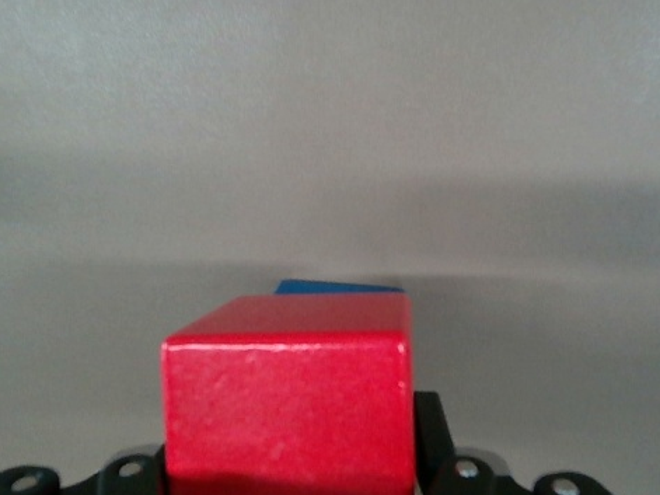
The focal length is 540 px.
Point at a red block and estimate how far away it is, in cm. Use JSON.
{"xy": [290, 393], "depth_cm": 10.8}
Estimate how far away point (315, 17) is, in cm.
19.8
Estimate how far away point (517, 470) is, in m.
0.227
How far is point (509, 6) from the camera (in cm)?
19.4
